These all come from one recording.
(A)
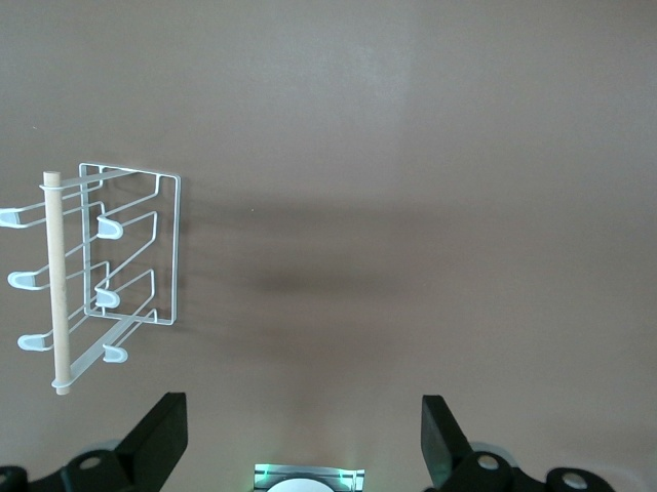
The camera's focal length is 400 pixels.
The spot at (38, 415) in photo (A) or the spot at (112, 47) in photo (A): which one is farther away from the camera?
The spot at (38, 415) in photo (A).
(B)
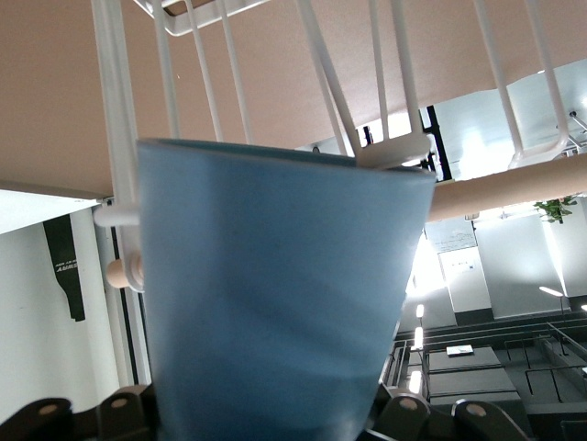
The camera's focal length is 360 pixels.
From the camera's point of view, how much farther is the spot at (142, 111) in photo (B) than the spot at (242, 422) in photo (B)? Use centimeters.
About 27.4 cm.
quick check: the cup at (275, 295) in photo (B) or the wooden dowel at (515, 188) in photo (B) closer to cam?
The cup.
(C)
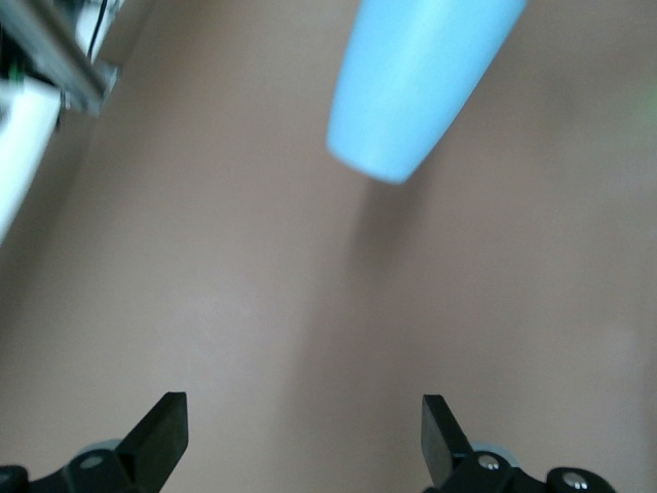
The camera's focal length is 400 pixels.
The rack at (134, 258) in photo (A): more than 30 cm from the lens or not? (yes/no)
Yes.
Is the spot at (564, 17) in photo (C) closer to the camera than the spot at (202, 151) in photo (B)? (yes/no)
No.
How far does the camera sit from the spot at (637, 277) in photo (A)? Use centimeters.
About 60.1 cm.
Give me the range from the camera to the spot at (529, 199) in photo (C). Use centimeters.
About 64.0 cm.
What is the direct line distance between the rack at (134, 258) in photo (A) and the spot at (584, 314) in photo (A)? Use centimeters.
About 69.3 cm.
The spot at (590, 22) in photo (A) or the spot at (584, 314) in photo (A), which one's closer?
The spot at (590, 22) in photo (A).
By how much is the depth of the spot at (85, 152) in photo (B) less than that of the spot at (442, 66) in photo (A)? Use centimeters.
7.3 cm.
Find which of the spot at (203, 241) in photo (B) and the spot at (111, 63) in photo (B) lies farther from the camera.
The spot at (111, 63) in photo (B).
